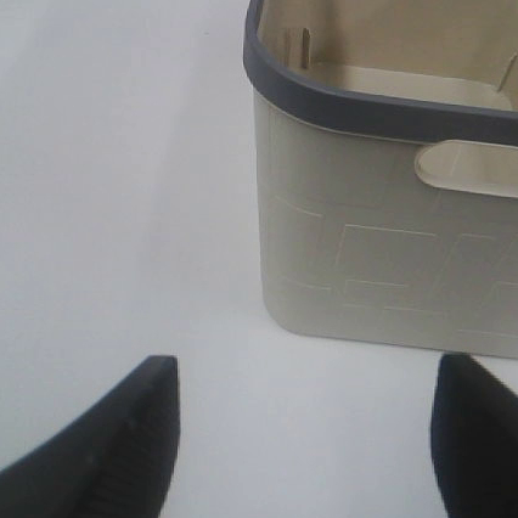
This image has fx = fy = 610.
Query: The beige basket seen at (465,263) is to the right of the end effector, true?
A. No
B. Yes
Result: B
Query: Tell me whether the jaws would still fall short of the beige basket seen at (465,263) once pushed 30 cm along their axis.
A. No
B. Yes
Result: A
